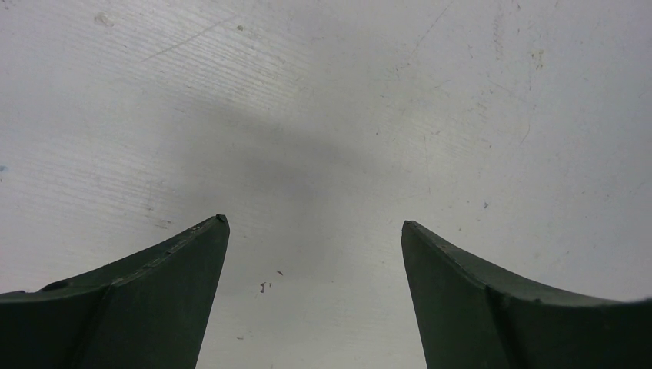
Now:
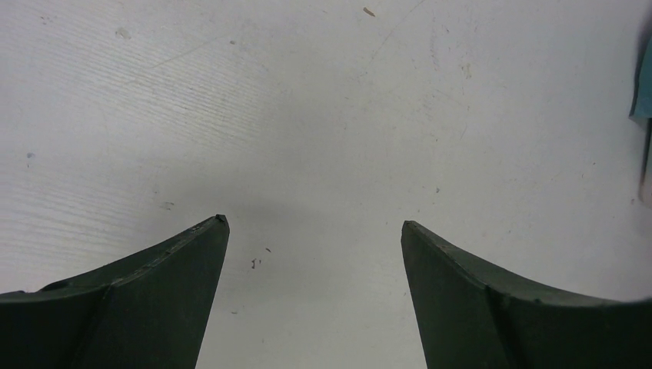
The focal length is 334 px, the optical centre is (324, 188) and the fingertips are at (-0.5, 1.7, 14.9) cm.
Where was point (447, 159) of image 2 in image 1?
[501, 169]
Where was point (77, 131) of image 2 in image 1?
[54, 140]
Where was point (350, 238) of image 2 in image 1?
[375, 260]
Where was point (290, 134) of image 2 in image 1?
[309, 142]
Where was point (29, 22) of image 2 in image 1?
out of view
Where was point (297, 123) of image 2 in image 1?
[319, 128]
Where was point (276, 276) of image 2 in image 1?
[288, 300]
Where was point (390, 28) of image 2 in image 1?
[444, 5]
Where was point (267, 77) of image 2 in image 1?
[282, 71]
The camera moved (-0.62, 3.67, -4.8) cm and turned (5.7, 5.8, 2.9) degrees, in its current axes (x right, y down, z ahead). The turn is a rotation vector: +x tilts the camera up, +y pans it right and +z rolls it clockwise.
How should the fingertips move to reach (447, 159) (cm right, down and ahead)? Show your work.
In image 1: (501, 169)
Lens distortion: small
Without the rotation = (501, 169) rotated by (-5.7, -5.8, -2.9) degrees = (459, 195)
Shift in y = 195 − 159 = 36 px
Pixels from centre = 195 − 188 = 7 px
Depth = (focal length × move down − pixels from centre × move ahead) ÷ shift = (334 × 3.67 − 7 × (-4.8)) ÷ 36 = (1225.78 − (-33.6)) ÷ 36 = 1259.38 ÷ 36 = 35.0 cm
Right of the camera = (x − centre x) × depth ÷ focal length = (447 − 324) × 35.0 ÷ 334 = 12.9 cm
Down from the camera = (y − centre y) × depth ÷ focal length = (159 − 188) × 35.0 ÷ 334 = -3.0 cm
From the fingertips = (right, down, depth) − fingertips = (12.9, -3.0, 35.0) − (-0.5, 1.7, 14.9) = (13.4, -4.7, 20.1) cm
Would closing now pinch that exact spot? no
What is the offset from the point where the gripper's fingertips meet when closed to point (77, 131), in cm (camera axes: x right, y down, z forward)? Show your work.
In image 1: (54, 140)
Lens distortion: small
Without the rotation = (54, 140) rotated by (-5.7, -5.8, -2.9) degrees = (-6, 186)
Shift in x = -6 − 77 = -83 px
Pixels from centre = -6 − 324 = -330 px
Depth = (focal length × move right − pixels from centre × move ahead) ÷ shift = (334 × (-0.62) − (-330) × (-4.8)) ÷ (-83) = (-207.08 − 1584) ÷ (-83) = -1791.08 ÷ (-83) = 21.6 cm
Right of the camera ≈ -16.2 cm
Down from the camera ≈ -3.7 cm
From the fingertips = (right, down, depth) − fingertips = (-16.2, -3.7, 21.6) − (-0.5, 1.7, 14.9) = (-15.7, -5.4, 6.7) cm
Would closing now pinch that exact spot? no
